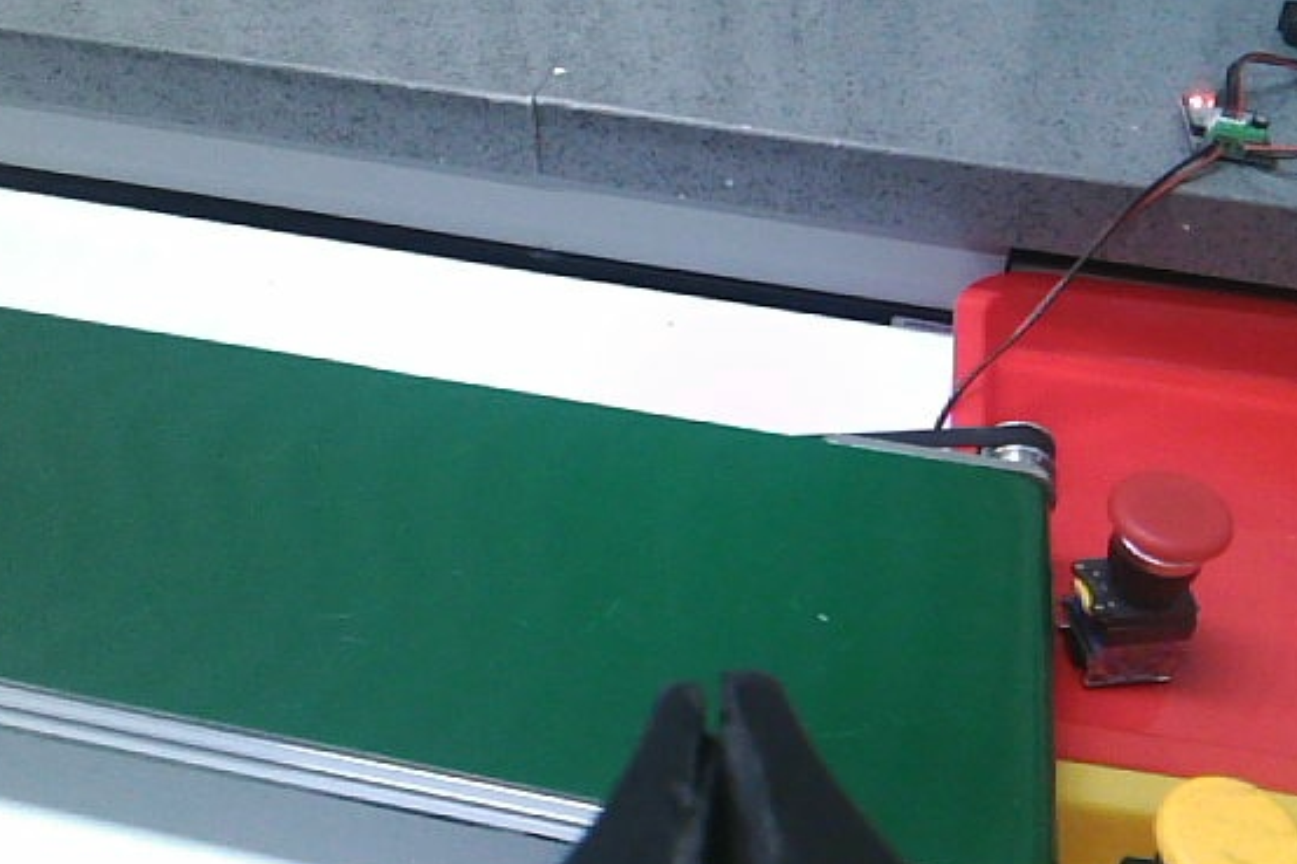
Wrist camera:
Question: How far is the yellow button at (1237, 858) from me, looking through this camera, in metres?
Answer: 0.285 m

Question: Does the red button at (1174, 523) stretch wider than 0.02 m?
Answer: yes

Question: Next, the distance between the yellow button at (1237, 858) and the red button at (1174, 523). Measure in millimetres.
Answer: 114 mm

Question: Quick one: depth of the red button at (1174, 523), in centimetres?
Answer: 36.7 cm

